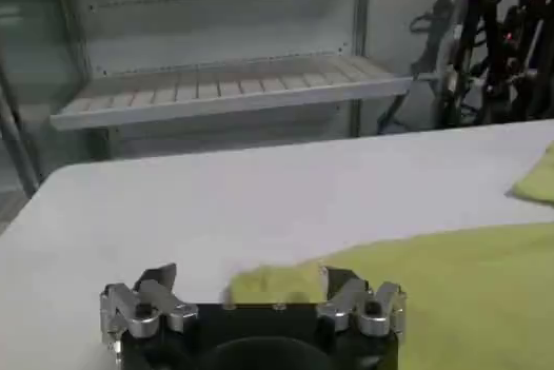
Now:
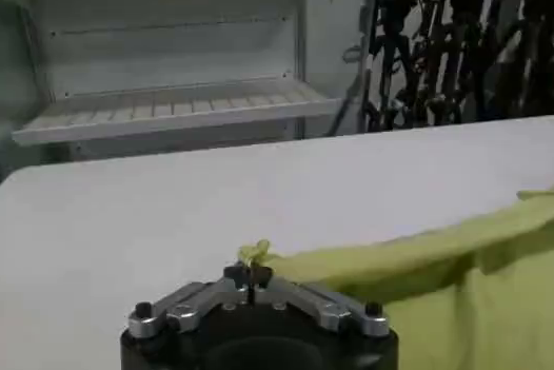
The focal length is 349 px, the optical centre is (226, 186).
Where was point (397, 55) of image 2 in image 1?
[481, 24]
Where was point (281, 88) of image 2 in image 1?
[339, 64]
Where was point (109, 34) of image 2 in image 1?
[149, 6]
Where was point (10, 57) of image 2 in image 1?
[46, 34]
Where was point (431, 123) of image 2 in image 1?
[512, 105]
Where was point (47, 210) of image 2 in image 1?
[93, 226]
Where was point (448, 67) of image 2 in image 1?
[541, 37]
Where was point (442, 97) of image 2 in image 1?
[532, 72]
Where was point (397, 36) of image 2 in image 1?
[484, 0]
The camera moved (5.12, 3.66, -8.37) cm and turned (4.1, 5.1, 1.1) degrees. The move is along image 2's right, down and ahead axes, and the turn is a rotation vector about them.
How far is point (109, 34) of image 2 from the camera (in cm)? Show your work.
In image 1: (149, 6)
Lens distortion: small
Corrected for the turn = (149, 6) rotated by (-4.1, -5.1, -1.1) degrees = (116, 34)
Disparity in x = 116 - 109 = 7 px, too small to triangulate
Depth by eye ≈ 115.6 cm
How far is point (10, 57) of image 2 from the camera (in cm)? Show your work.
In image 1: (46, 34)
Lens distortion: small
Corrected for the turn = (46, 34) rotated by (-4.1, -5.1, -1.1) degrees = (8, 60)
Disparity in y = 60 - 57 = 3 px, too small to triangulate
Depth by eye ≈ 97.4 cm
